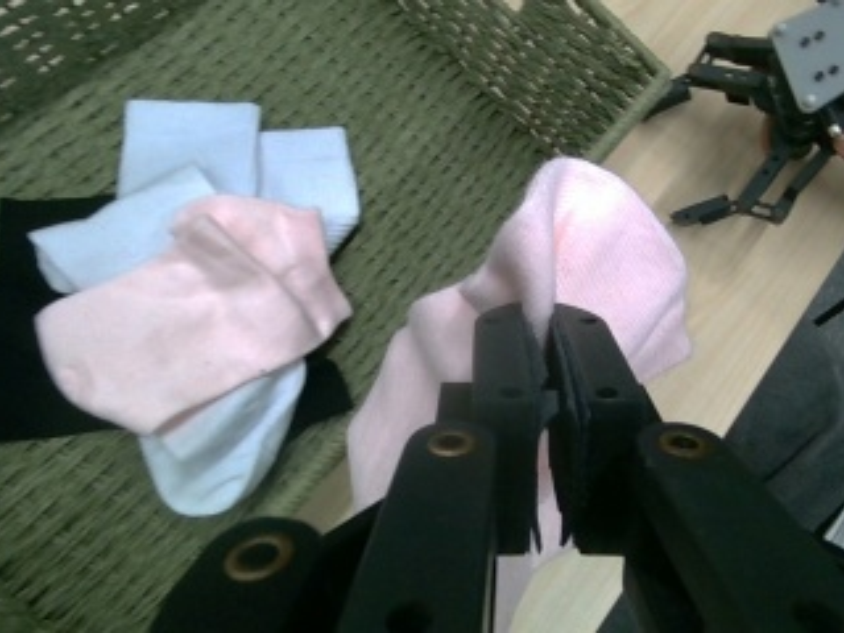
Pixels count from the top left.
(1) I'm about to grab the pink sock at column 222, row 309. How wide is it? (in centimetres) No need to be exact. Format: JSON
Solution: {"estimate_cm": 7}
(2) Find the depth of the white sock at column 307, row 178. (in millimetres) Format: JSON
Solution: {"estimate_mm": 333}
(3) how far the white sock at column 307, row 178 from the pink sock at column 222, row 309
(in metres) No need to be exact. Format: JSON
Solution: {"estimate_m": 0.10}
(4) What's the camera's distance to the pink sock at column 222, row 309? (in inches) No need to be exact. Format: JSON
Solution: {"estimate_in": 11}
